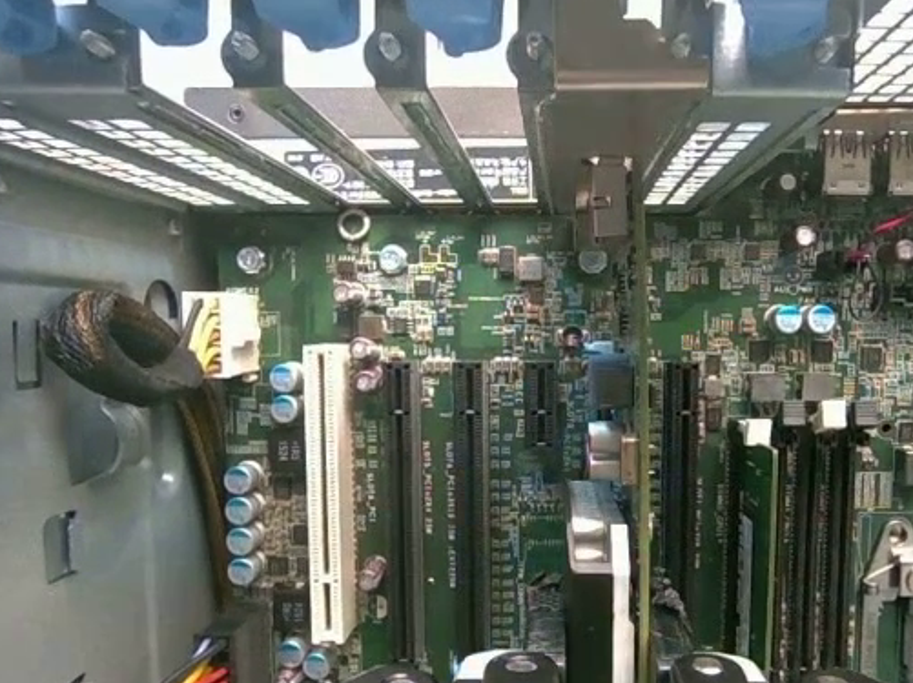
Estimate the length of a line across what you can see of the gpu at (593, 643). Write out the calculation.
Physical size ≈ 1.2 cm
Opposite edges: (566, 644), (633, 642)
Apparent size = √((633 - 566)² + (644 - 642)²) = 67 px
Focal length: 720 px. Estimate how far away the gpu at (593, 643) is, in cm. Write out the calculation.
Distance = focal length × physical size / apparent size = 720 × 1.2 / 67 = 12.9 cm
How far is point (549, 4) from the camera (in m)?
0.098
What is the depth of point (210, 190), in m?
0.174
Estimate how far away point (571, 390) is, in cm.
21.3
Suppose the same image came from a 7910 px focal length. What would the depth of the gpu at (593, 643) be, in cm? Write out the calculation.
Distance = focal length × physical size / apparent size = 7910 × 1.2 / 67 = 141.7 cm
